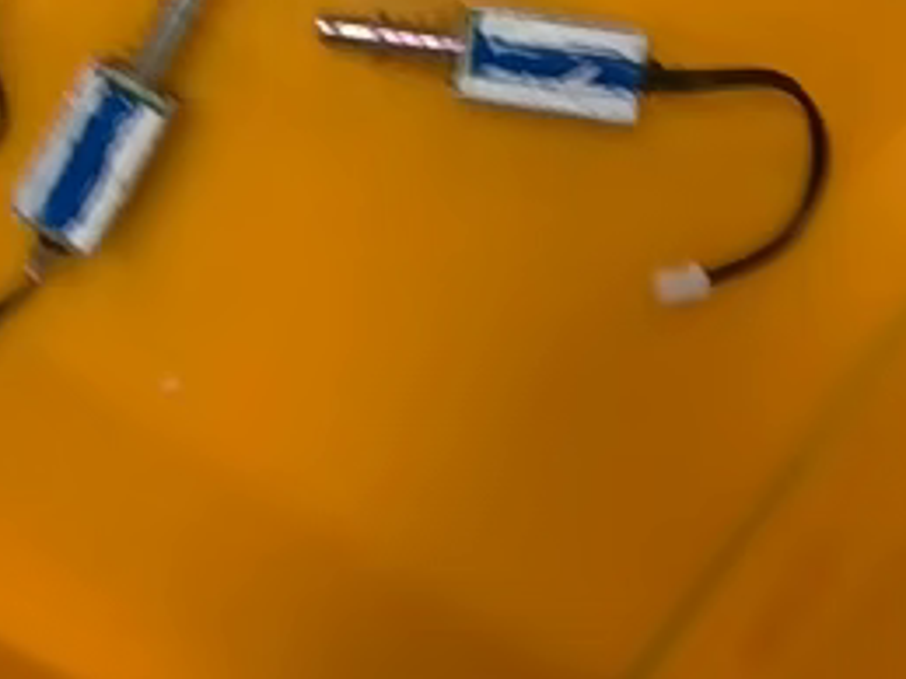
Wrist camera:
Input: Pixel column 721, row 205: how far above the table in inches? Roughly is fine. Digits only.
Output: 0
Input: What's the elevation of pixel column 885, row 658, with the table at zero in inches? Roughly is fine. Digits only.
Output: 2
